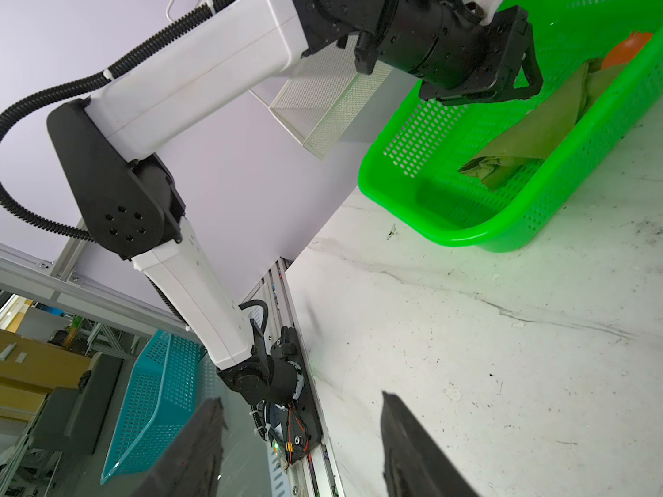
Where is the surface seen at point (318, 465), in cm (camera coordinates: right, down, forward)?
(-2.1, 27.5, 41.0)

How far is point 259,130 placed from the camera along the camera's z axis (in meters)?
0.57

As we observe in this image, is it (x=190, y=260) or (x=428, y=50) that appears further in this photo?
(x=190, y=260)

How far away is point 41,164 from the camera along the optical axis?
1.567 ft

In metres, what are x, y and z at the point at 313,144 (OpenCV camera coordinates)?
(-0.031, -0.153, 0.462)

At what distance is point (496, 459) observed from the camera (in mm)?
288

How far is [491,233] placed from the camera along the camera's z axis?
293 mm

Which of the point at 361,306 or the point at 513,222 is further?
the point at 361,306

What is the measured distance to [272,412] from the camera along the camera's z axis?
1.672 feet

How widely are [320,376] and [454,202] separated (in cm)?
31.6

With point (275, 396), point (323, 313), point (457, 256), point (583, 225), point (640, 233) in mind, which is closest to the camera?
point (640, 233)

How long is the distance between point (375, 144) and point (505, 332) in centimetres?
29.9

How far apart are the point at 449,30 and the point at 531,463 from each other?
35.3 centimetres

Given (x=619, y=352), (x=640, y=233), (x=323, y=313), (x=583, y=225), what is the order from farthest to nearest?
(x=323, y=313) > (x=583, y=225) > (x=640, y=233) > (x=619, y=352)

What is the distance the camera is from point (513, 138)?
1.219 ft

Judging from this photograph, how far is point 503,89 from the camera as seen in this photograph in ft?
0.99

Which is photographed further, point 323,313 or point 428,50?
point 323,313

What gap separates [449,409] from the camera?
0.33 metres

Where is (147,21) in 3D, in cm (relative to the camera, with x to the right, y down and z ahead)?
(-29.1, -33.6, 43.0)

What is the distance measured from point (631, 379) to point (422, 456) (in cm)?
28.1

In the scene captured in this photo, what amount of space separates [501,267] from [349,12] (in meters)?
0.29

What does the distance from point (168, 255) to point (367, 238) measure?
345 millimetres

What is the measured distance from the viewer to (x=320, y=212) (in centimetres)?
71.4
